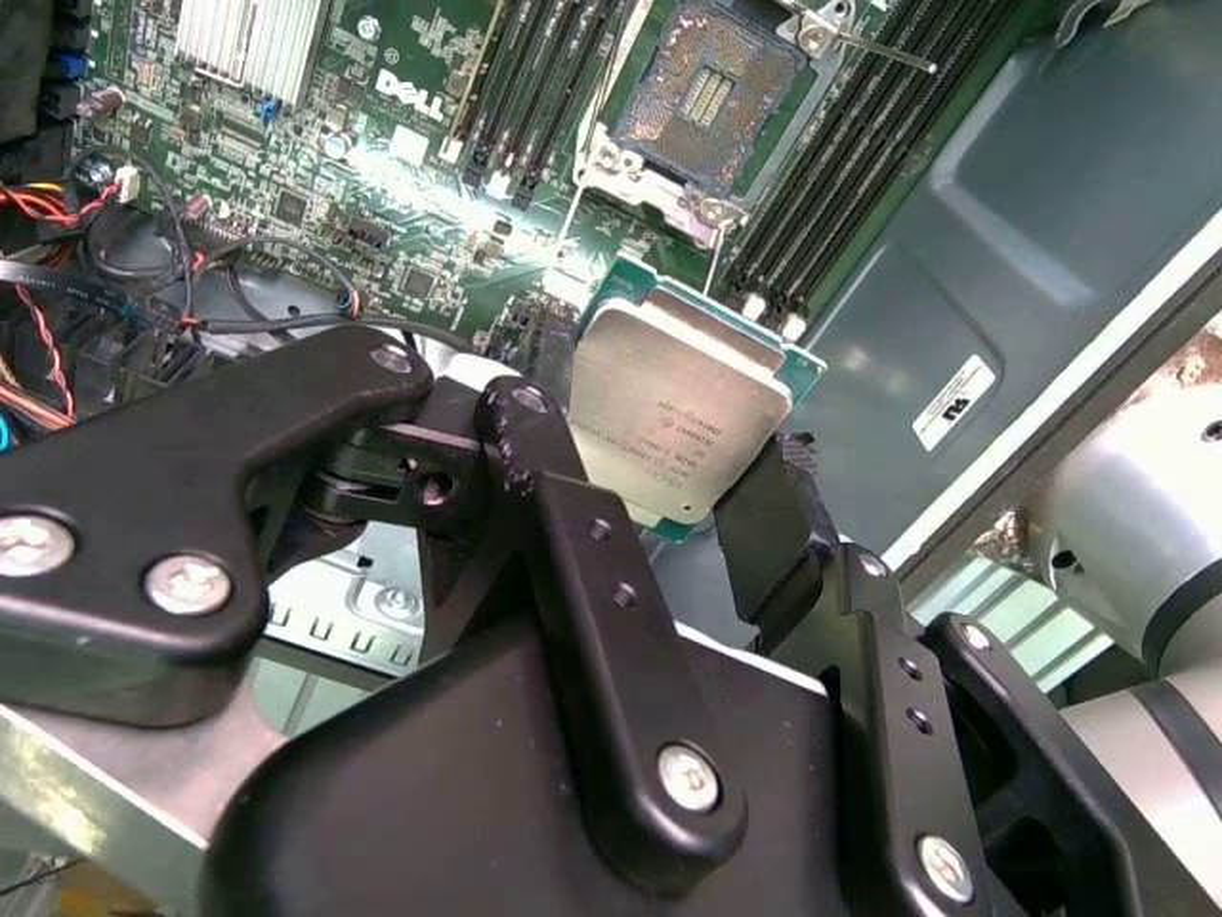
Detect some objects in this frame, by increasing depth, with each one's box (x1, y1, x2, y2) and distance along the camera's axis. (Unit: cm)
1. metal CPU socket: [569, 260, 823, 541], 14.5 cm
2. silver heat sink: [176, 0, 328, 103], 26.9 cm
3. black RAM slot: [729, 0, 939, 288], 27.7 cm
4. metal CPU socket: [613, 0, 808, 193], 27.7 cm
5. black RAM slot: [514, 0, 626, 210], 29.1 cm
6. black RAM slot: [764, 0, 997, 294], 29.2 cm
7. green computer motherboard: [78, 0, 1037, 346], 29.8 cm

